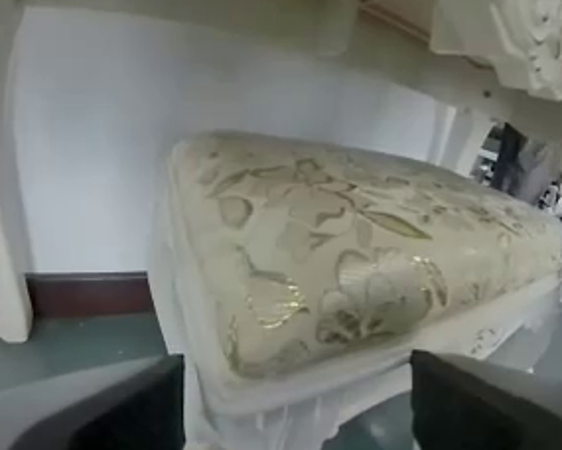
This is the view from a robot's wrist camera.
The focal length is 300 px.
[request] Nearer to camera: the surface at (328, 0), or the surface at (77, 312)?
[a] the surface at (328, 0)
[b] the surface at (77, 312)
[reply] a
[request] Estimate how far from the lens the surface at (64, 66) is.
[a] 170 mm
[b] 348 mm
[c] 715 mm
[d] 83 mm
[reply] b
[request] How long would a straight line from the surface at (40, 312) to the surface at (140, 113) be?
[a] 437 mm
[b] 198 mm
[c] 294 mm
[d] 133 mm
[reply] a
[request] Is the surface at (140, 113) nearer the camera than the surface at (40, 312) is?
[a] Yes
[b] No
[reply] a
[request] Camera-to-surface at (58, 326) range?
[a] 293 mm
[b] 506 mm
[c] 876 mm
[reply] b
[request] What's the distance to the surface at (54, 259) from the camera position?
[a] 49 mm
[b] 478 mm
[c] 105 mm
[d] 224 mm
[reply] b
